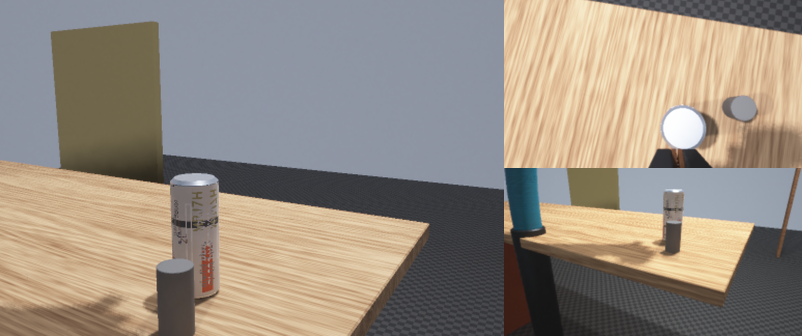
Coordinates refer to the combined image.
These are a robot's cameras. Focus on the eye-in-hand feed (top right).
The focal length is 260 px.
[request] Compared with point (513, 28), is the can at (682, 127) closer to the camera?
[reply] yes
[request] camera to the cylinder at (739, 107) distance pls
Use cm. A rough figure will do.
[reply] 37 cm
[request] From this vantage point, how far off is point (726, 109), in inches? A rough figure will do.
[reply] 16 in
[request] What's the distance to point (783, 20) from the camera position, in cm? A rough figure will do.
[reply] 117 cm
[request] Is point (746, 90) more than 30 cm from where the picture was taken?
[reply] yes
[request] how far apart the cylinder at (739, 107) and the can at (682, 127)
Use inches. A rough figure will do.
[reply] 4 in
